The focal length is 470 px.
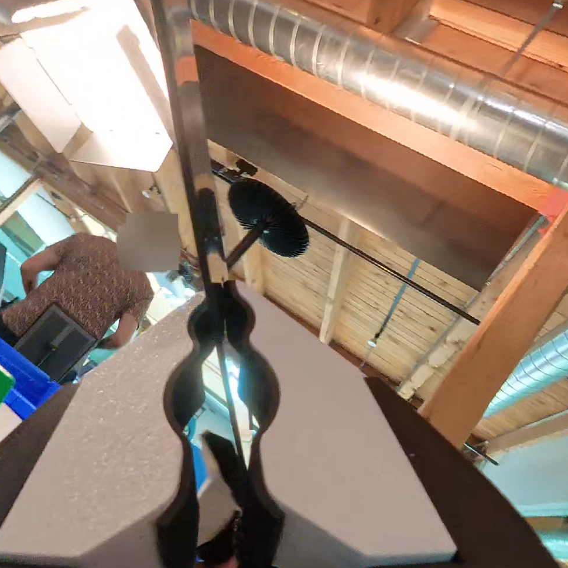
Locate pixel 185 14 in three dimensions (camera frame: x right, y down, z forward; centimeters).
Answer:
(-2.2, -5.6, 10.6)

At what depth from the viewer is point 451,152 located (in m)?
2.496

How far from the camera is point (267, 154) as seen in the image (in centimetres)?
269.8

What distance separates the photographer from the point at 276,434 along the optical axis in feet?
0.261

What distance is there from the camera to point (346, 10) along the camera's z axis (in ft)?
9.161

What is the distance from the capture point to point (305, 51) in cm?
225.7

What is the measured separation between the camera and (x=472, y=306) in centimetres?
397.9

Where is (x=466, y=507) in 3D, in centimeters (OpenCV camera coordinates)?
(2.6, 3.3, 7.0)

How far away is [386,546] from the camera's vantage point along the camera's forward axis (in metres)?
0.063

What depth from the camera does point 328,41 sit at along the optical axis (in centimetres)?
219.8

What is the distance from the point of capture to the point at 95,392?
0.086m

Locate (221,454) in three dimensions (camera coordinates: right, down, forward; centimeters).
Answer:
(-3.6, 9.5, 24.7)
